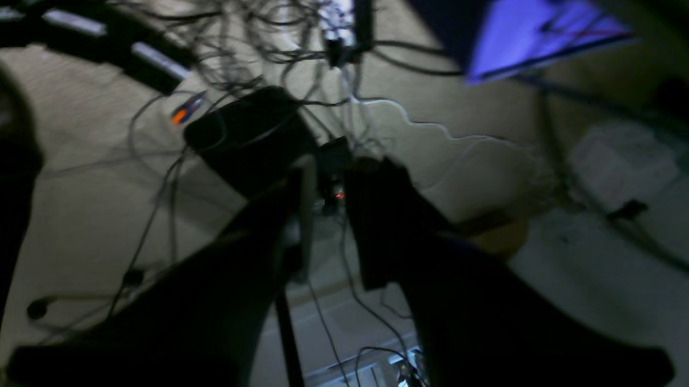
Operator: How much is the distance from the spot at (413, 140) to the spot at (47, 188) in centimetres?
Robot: 60.2 centimeters.
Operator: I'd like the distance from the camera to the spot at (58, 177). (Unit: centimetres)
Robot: 44.3 centimeters.
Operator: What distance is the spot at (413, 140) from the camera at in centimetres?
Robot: 56.9 centimeters.
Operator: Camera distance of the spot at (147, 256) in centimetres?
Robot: 63.1 centimeters.
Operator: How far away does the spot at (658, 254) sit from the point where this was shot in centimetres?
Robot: 67.5 centimeters.
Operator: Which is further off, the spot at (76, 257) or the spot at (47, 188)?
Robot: The spot at (76, 257).
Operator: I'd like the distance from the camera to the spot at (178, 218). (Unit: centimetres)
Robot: 56.4 centimeters.
